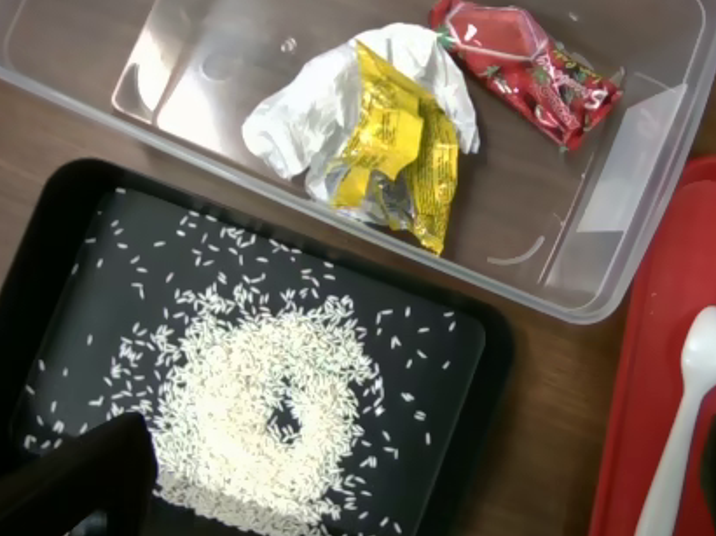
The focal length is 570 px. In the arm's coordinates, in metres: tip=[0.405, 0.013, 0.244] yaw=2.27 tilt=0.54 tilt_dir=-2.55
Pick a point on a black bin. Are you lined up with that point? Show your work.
Black bin: at (449, 346)
Going straight down, the gripper lands at: (404, 328)
Offset right in the image ~ 0.028 m
Offset up in the image ~ -0.010 m
Image right, in the arm's axes = (cos(yaw), sin(yaw)) = (cos(2.27), sin(2.27)) = (-0.644, 0.765)
Image up, in the arm's axes = (-sin(yaw), cos(yaw)) = (-0.765, -0.644)
Move = offset right * image right + offset up * image up = 0.028 * (-0.644, 0.765) + (-0.010) * (-0.765, -0.644) = (-0.010, 0.028) m
New position = tip + move = (0.405, 0.013) + (-0.010, 0.028) = (0.395, 0.041) m
Distance to move = sqrt((-0.010)**2 + 0.028**2) = 0.030 m
Lined up (within 0.02 m)? 0.030 >= 0.02, so no
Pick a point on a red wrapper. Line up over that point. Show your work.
Red wrapper: at (528, 68)
Going straight down, the gripper lands at: (404, 328)
Offset right in the image ~ 0.071 m
Offset up in the image ~ 0.156 m
Image right, in the arm's axes = (cos(yaw), sin(yaw)) = (cos(2.27), sin(2.27)) = (-0.644, 0.765)
Image up, in the arm's axes = (-sin(yaw), cos(yaw)) = (-0.765, -0.644)
Move = offset right * image right + offset up * image up = 0.071 * (-0.644, 0.765) + 0.156 * (-0.765, -0.644) = (-0.165, -0.046) m
New position = tip + move = (0.405, 0.013) + (-0.165, -0.046) = (0.240, -0.033) m
Distance to move = sqrt((-0.165)**2 + (-0.046)**2) = 0.171 m
Lined up before moving (within 0.02 m)? 0.171 >= 0.02, so no
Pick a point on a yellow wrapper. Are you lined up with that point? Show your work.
Yellow wrapper: at (402, 147)
Going straight down, the gripper lands at: (404, 328)
Offset right in the image ~ -0.003 m
Offset up in the image ~ 0.101 m
Image right, in the arm's axes = (cos(yaw), sin(yaw)) = (cos(2.27), sin(2.27)) = (-0.644, 0.765)
Image up, in the arm's axes = (-sin(yaw), cos(yaw)) = (-0.765, -0.644)
Move = offset right * image right + offset up * image up = -0.003 * (-0.644, 0.765) + 0.101 * (-0.765, -0.644) = (-0.075, -0.067) m
New position = tip + move = (0.405, 0.013) + (-0.075, -0.067) = (0.330, -0.054) m
Distance to move = sqrt((-0.075)**2 + (-0.067)**2) = 0.101 m
Lined up (within 0.02 m)? 0.101 >= 0.02, so no
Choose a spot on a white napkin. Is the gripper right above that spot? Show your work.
White napkin: at (292, 119)
Going straight down, the gripper lands at: (404, 328)
Offset right in the image ~ -0.065 m
Offset up in the image ~ 0.119 m
Image right, in the arm's axes = (cos(yaw), sin(yaw)) = (cos(2.27), sin(2.27)) = (-0.644, 0.765)
Image up, in the arm's axes = (-sin(yaw), cos(yaw)) = (-0.765, -0.644)
Move = offset right * image right + offset up * image up = -0.065 * (-0.644, 0.765) + 0.119 * (-0.765, -0.644) = (-0.049, -0.126) m
New position = tip + move = (0.405, 0.013) + (-0.049, -0.126) = (0.356, -0.113) m
Distance to move = sqrt((-0.049)**2 + (-0.126)**2) = 0.135 m
Lined up (within 0.02 m)? 0.135 >= 0.02, so no
